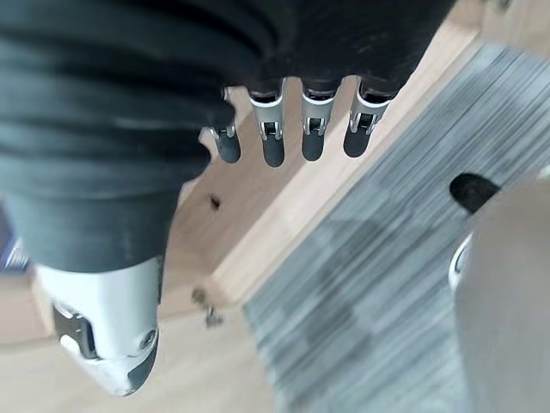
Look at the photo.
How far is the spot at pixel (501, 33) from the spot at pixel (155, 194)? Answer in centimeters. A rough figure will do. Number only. 73
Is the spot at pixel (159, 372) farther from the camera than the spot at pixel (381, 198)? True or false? false
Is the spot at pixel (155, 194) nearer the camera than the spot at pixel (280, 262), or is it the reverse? spot at pixel (155, 194)
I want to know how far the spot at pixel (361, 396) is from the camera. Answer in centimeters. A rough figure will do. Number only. 59
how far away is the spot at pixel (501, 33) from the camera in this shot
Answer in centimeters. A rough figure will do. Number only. 50
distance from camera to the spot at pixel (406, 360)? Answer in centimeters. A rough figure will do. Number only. 56
